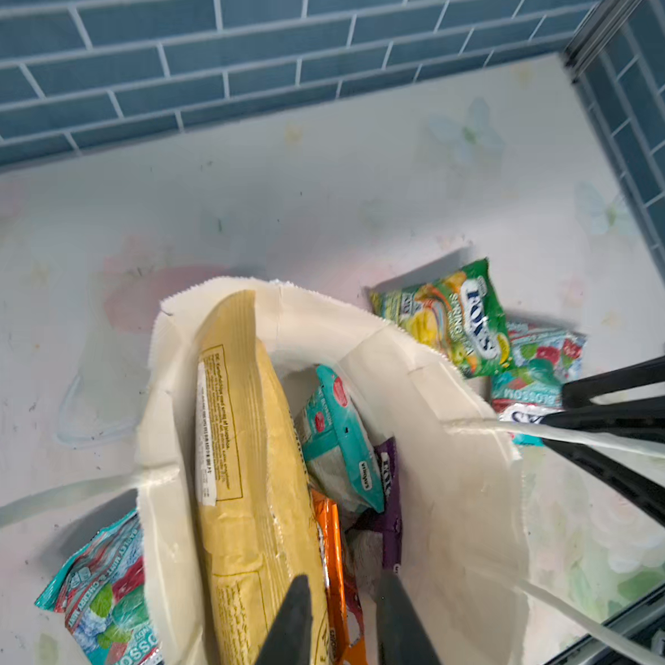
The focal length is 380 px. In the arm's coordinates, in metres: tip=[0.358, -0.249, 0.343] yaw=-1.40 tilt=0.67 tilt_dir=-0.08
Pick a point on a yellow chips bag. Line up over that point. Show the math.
Yellow chips bag: pixel (260, 535)
Where the gripper would land: (298, 517)
Error right in the image ≈ -0.018 m
Error up in the image ≈ -0.006 m
Image right, in the arm's axes = (cos(yaw), sin(yaw)) = (cos(-1.40), sin(-1.40)) = (0.170, -0.985)
Image up, in the arm's axes = (-sin(yaw), cos(yaw)) = (0.985, 0.170)
Move = error right · image right + error up · image up = -0.018 · (0.170, -0.985) + (-0.006) · (0.985, 0.170) = (-0.009, 0.017) m
Goal = tip + move = (0.358, -0.249) + (-0.009, 0.017) = (0.349, -0.232) m
Distance to move = √((-0.009)² + 0.017²) = 0.019 m
Already lined up (within 0.02 m)? 0.019 < 0.02, so yes
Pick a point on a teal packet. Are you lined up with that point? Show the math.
Teal packet: pixel (331, 434)
Where the gripper would land: (298, 517)
Error right in the image ≈ 0.045 m
Error up in the image ≈ 0.042 m
Image right, in the arm's axes = (cos(yaw), sin(yaw)) = (cos(-1.40), sin(-1.40)) = (0.170, -0.985)
Image up, in the arm's axes = (-sin(yaw), cos(yaw)) = (0.985, 0.170)
Move = error right · image right + error up · image up = 0.045 · (0.170, -0.985) + 0.042 · (0.985, 0.170) = (0.049, -0.037) m
Goal = tip + move = (0.358, -0.249) + (0.049, -0.037) = (0.407, -0.286) m
Distance to move = √(0.049² + (-0.037)²) = 0.061 m
Lined up (within 0.02 m)? 0.061 ≥ 0.02, so no
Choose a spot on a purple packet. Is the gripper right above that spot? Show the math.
Purple packet: pixel (373, 535)
Where the gripper would land: (298, 517)
Error right in the image ≈ 0.078 m
Error up in the image ≈ -0.038 m
Image right, in the arm's axes = (cos(yaw), sin(yaw)) = (cos(-1.40), sin(-1.40)) = (0.170, -0.985)
Image up, in the arm's axes = (-sin(yaw), cos(yaw)) = (0.985, 0.170)
Move = error right · image right + error up · image up = 0.078 · (0.170, -0.985) + (-0.038) · (0.985, 0.170) = (-0.024, -0.083) m
Goal = tip + move = (0.358, -0.249) + (-0.024, -0.083) = (0.334, -0.332) m
Distance to move = √((-0.024)² + (-0.083)²) = 0.086 m
Lined up (within 0.02 m)? 0.086 ≥ 0.02, so no
